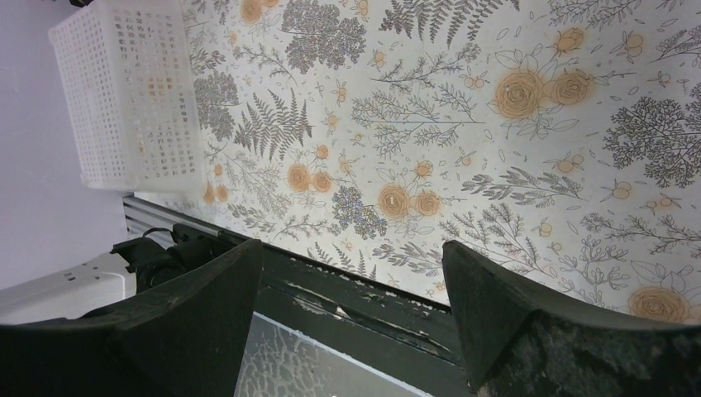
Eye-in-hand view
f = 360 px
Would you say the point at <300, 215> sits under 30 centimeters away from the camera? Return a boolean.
False
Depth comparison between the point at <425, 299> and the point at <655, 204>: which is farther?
The point at <425, 299>, it's more distant.
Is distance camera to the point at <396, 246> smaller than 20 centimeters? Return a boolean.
False
